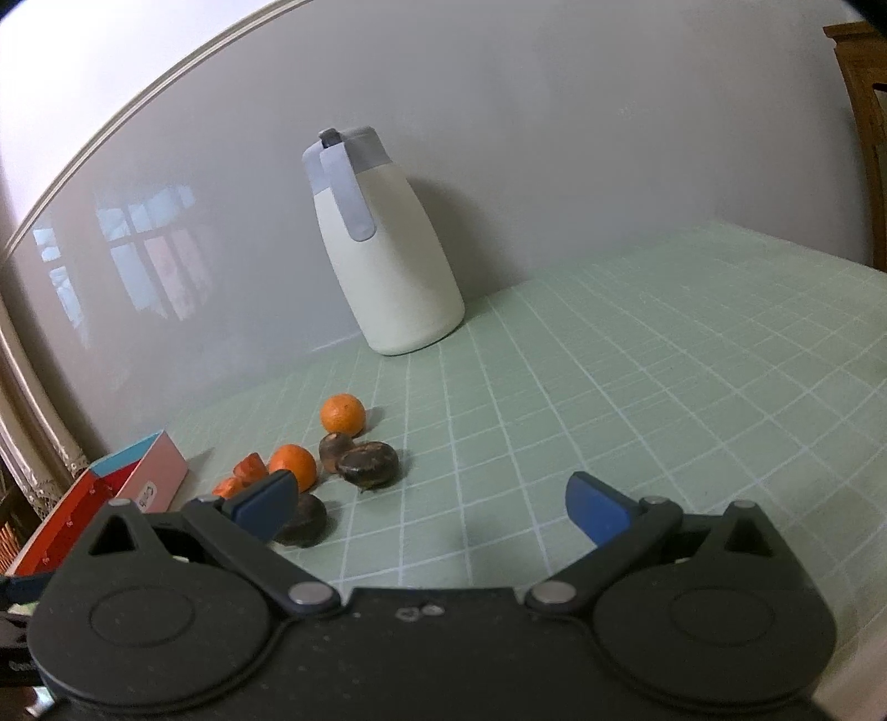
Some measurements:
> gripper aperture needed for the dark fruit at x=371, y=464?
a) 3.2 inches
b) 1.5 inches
b) 1.5 inches
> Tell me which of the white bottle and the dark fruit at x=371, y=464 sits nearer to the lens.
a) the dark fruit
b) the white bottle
a) the dark fruit
